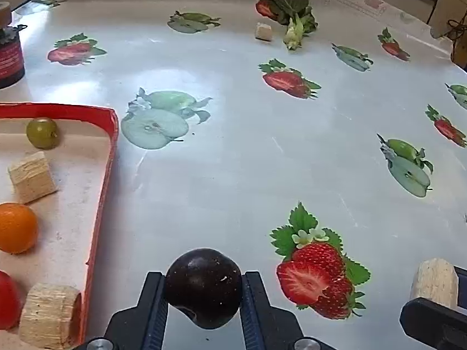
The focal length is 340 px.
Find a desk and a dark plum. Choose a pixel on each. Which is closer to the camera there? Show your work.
Desk: at (247, 174), depth ≈ 27.8 cm
Dark plum: at (203, 288), depth ≈ 11.1 cm
Depths: 11.1 < 27.8
Answer: dark plum
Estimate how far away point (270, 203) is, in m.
0.26
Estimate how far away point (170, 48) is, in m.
0.41
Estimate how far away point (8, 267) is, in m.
0.19
